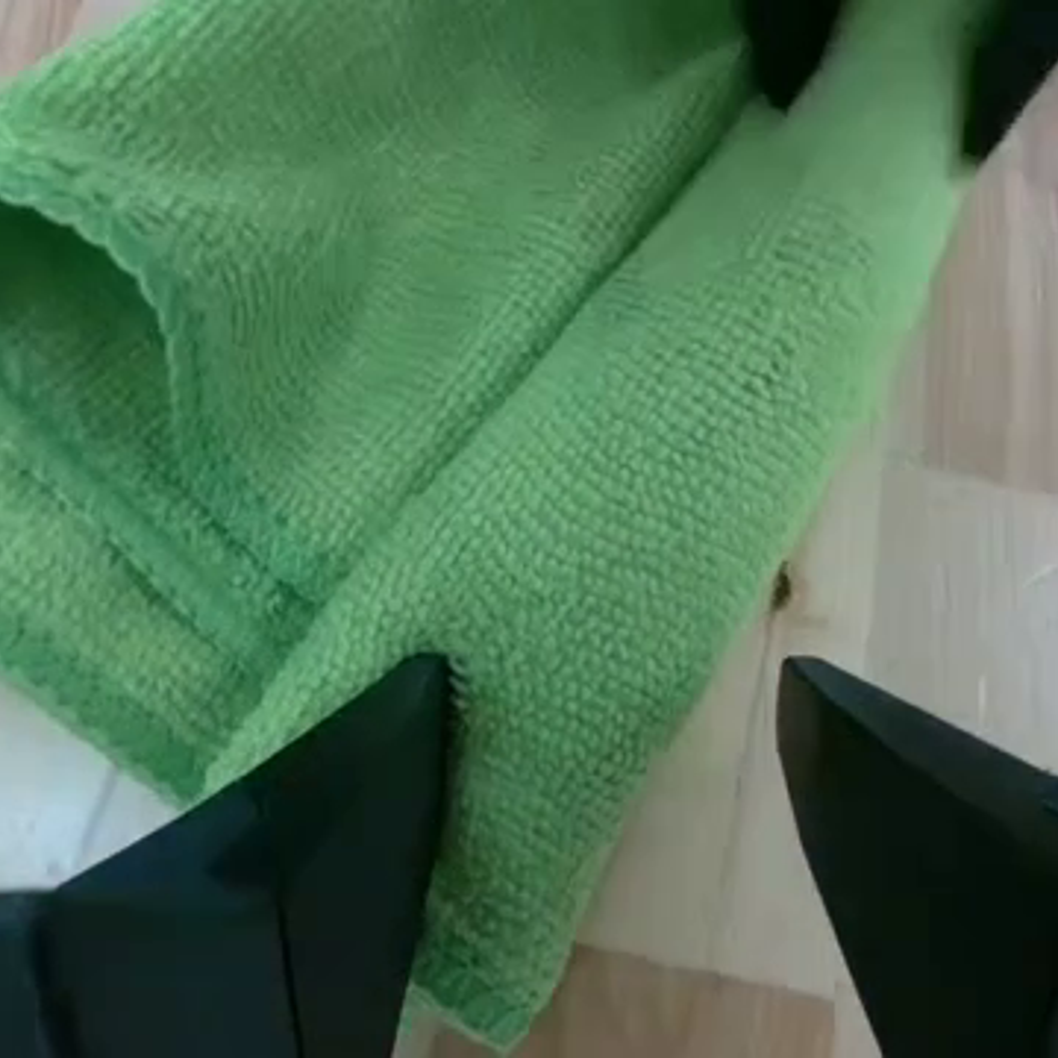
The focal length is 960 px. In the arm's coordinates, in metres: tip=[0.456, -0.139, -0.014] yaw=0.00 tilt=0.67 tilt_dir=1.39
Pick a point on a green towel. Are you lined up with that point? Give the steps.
Green towel: at (409, 307)
Where the gripper would land if it went straight down: (601, 705)
Gap right in the image ≈ -0.024 m
Gap up in the image ≈ 0.056 m
Image right, in the arm's axes = (cos(yaw), sin(yaw)) = (cos(0.00), sin(0.00)) = (1.000, 0.000)
Image up, in the arm's axes = (-sin(yaw), cos(yaw)) = (0.000, 1.000)
Move = gap right · image right + gap up · image up = -0.024 · (1.000, 0.000) + 0.056 · (0.000, 1.000) = (-0.024, 0.056) m
New position = tip + move = (0.456, -0.139) + (-0.024, 0.056) = (0.432, -0.083) m
Distance to move = √((-0.024)² + 0.056²) = 0.061 m
Lined up (within 0.02 m)? 0.061 ≥ 0.02, so no
